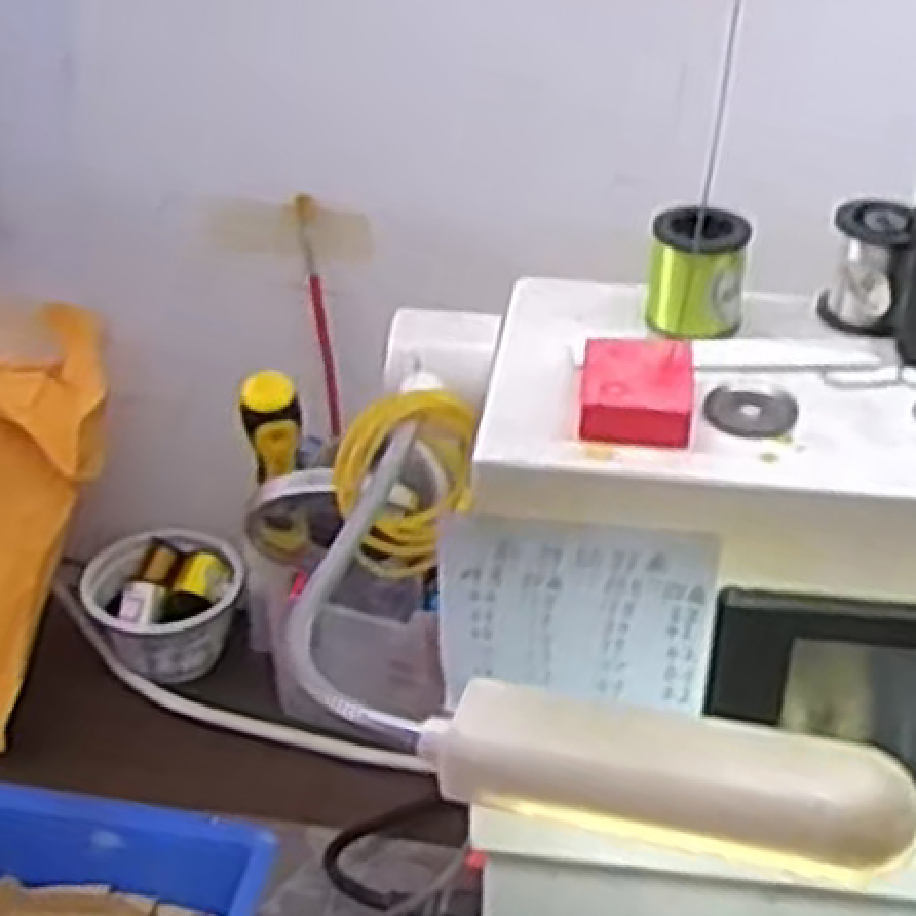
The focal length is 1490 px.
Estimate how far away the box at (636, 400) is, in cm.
39.7
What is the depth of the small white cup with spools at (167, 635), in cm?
80.6
